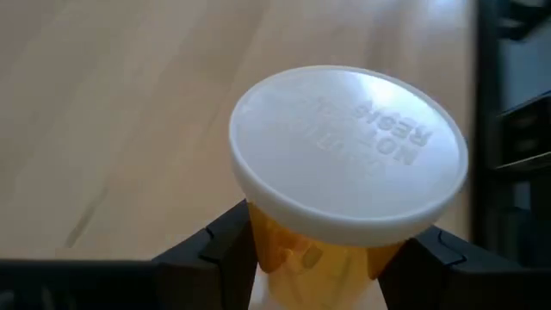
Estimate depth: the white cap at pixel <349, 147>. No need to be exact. 6 centimeters
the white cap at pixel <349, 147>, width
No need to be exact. 5 centimeters
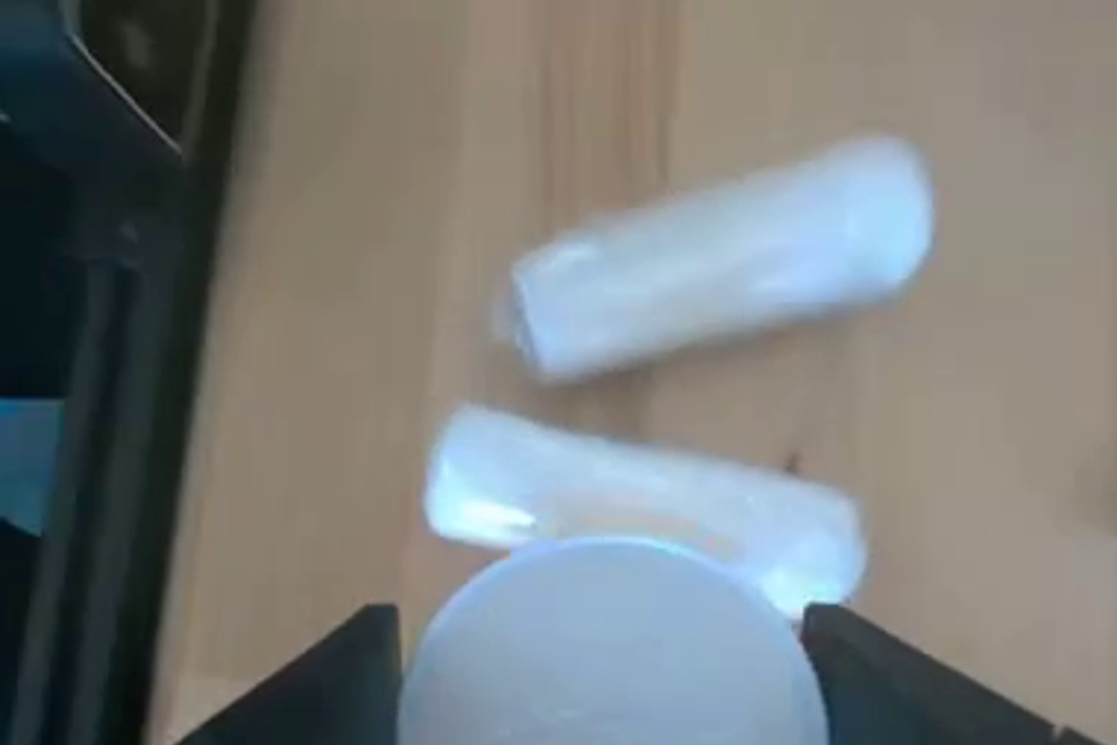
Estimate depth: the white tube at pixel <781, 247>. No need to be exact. 17 centimeters
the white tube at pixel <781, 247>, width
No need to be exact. 3 centimeters
